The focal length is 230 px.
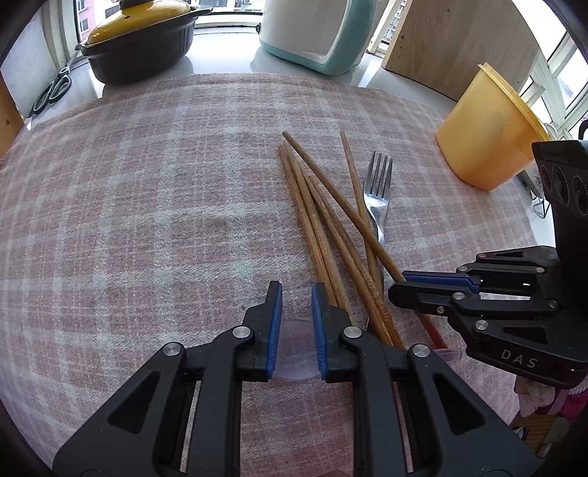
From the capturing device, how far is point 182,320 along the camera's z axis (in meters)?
0.111

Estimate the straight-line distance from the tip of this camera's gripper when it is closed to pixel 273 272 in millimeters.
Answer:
17

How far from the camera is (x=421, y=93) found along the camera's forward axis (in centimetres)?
33.7

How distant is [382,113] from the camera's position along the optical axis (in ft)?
0.796

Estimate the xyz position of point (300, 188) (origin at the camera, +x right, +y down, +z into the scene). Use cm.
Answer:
(0.4, -3.1, 15.9)

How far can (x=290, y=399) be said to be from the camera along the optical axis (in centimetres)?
10.7

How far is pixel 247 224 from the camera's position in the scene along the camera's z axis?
5.69 inches

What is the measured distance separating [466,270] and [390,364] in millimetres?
100

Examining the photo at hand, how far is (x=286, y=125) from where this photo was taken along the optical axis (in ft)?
0.622

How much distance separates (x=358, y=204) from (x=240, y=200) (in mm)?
87

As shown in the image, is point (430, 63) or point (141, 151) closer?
point (141, 151)

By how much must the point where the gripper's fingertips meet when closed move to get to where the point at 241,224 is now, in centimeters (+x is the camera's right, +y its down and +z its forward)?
(-3.4, -3.9, 1.3)

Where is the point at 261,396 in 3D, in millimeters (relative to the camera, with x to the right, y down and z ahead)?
(-19, 95, 104)

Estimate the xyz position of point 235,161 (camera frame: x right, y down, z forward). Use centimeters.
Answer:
(-4.5, -5.3, 16.1)

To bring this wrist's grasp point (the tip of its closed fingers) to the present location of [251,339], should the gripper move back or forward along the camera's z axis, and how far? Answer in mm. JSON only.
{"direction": "back", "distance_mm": 56}

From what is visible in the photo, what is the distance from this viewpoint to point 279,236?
14.6 centimetres

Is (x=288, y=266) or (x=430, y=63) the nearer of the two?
(x=288, y=266)

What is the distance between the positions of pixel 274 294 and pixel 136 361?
9.7 centimetres

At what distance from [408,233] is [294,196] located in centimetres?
10.1

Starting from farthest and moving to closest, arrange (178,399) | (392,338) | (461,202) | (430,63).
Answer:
(430,63) > (461,202) > (392,338) > (178,399)

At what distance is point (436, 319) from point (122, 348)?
226mm

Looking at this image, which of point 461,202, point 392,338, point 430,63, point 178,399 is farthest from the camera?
point 430,63

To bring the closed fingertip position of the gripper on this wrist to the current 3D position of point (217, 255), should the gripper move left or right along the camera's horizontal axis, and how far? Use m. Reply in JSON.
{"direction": "left", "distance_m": 0.047}

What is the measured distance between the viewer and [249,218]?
0.479 feet

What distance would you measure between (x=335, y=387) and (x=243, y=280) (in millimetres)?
89

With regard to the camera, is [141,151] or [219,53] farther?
[219,53]

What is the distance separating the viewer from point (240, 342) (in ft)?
0.233
